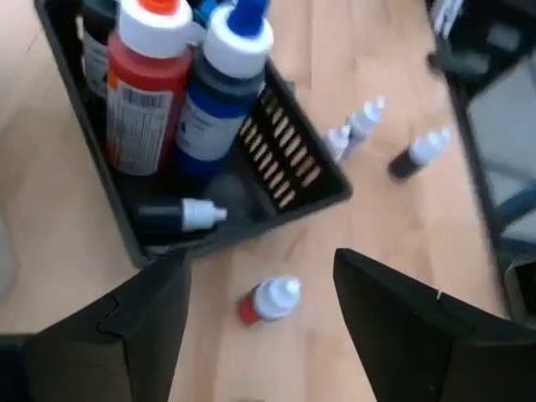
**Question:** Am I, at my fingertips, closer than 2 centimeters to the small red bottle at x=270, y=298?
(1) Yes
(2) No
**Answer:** 2

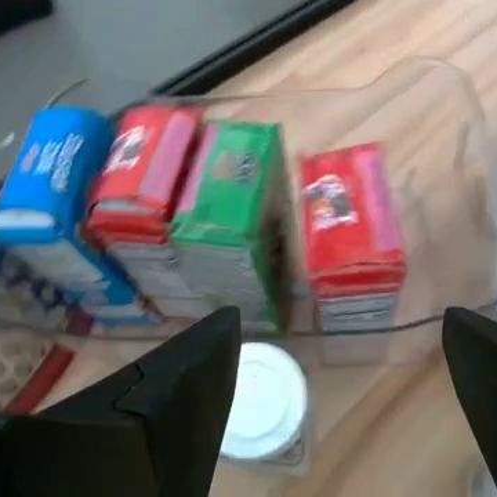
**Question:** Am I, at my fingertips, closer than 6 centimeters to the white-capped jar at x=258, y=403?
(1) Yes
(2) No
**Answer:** 2

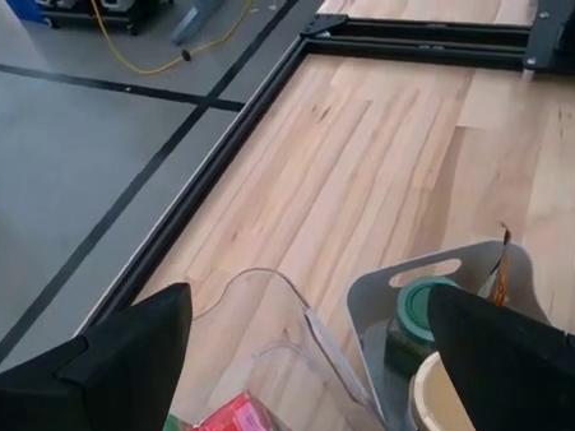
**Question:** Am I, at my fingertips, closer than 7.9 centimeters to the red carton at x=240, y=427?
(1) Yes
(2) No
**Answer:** 2

